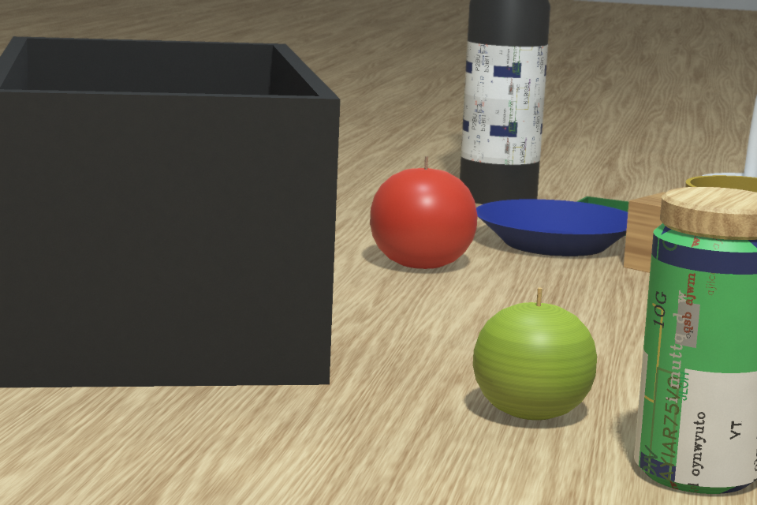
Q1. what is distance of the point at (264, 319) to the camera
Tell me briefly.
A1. 90.5 cm from the camera.

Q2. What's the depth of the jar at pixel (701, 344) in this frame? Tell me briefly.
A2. 75.6 cm from the camera.

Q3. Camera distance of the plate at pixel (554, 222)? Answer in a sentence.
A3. It's roughly 135.9 cm from the lens.

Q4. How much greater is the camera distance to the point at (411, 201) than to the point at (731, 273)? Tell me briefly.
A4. Looks like 42.6 cm.

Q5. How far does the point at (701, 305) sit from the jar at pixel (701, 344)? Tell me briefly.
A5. Close to 1.9 cm.

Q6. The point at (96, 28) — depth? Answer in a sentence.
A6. It's roughly 296.7 cm from the lens.

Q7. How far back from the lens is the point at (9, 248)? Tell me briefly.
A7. Roughly 87.2 cm from the viewpoint.

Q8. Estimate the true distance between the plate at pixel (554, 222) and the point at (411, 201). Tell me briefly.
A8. Best guess: 22.9 cm.

